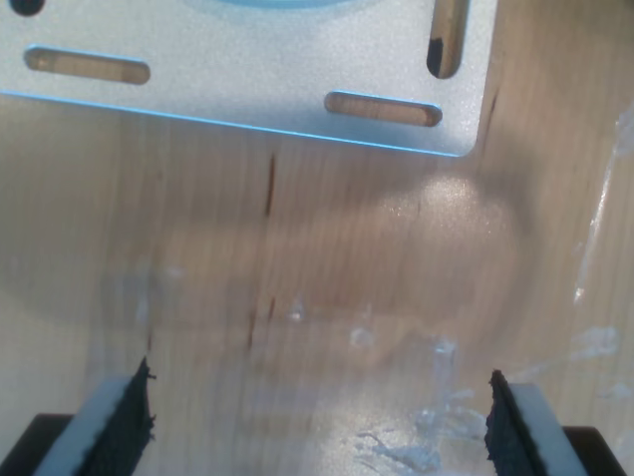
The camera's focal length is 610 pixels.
Along the viewing direction, how far away is pixel (503, 329) in centimetres?

20.4 cm from the camera.

Pixel (417, 355) is how far from the camera in centimetres?

It's 20.3 cm away.

how far apart pixel (57, 239) and pixel (409, 259)
I need it in centimetres.

Around 11.1 cm.

please estimate depth for pixel (409, 259)
I need it in centimetres.

19.8 cm or so.

Along the viewing direction, how far away is pixel (465, 357) in centimetres?

20.4 cm, roughly.

